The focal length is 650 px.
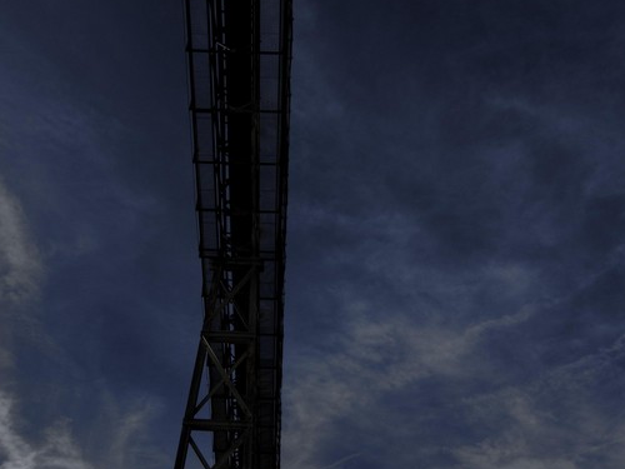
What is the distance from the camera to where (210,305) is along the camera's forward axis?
1191 cm

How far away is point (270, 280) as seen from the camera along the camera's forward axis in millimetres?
12273

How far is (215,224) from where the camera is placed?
38.2 ft

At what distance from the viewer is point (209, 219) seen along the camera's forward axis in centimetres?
1158

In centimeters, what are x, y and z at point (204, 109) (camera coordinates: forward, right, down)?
(1059, -181, -205)

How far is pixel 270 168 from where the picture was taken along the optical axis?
11.2 metres

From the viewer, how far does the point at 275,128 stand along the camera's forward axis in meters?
10.9

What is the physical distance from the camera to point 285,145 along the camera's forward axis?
36.3 ft

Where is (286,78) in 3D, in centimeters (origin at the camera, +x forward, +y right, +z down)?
(1048, -45, -251)

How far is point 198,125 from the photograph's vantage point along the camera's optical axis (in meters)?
10.7

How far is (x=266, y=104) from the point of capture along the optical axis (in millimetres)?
10671
